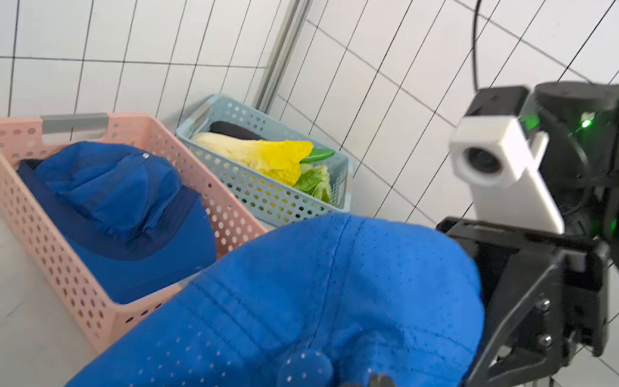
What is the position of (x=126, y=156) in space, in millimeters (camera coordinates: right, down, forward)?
(-226, -44, 529)

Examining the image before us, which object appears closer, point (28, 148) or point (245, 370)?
point (245, 370)

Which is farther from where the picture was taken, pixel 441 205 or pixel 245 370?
pixel 441 205

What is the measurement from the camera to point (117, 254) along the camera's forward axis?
0.502 meters

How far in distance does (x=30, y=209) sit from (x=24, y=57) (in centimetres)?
19.8

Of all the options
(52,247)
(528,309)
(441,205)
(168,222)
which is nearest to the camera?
(528,309)

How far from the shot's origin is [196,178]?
0.572 meters

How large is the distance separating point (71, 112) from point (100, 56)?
0.089 metres

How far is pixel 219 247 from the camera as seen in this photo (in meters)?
0.570

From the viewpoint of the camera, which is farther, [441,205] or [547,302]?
[441,205]

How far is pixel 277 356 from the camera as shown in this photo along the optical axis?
0.122 meters

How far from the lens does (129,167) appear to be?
50.8cm

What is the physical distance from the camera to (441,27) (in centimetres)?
64.9

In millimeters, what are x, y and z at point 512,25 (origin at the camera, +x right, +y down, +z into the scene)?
(318, -245, 588)

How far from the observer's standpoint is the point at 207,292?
5.50 inches

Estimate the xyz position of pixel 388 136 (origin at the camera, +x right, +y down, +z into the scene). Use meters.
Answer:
(0.155, -0.102, 0.748)

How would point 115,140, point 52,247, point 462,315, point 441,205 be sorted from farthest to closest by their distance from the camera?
point 441,205 > point 115,140 > point 52,247 > point 462,315

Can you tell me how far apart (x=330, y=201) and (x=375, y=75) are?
24.1cm

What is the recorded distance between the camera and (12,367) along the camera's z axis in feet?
1.279

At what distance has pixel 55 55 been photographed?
1.789ft

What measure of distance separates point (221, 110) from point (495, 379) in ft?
2.313

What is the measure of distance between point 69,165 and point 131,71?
19.1 centimetres

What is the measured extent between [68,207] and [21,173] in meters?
0.066
